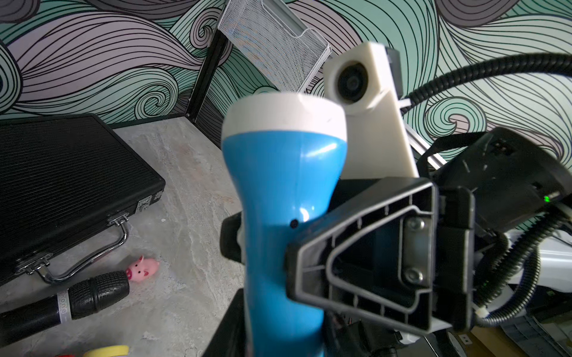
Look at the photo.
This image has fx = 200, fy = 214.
The range from the camera to the spot at (363,12) is 19 in.
In the comparison between the spot at (334,323) and the spot at (458,21), the closer to the camera is the spot at (334,323).
The spot at (113,211) has a depth from the camera of 13 in.
The distance from the spot at (458,21) to the spot at (395,19) is 5 in.
Of the spot at (395,19) and the spot at (393,158), the camera is closer to the spot at (393,158).
The actual distance between the spot at (393,158) and the spot at (334,323) is close to 3 in.
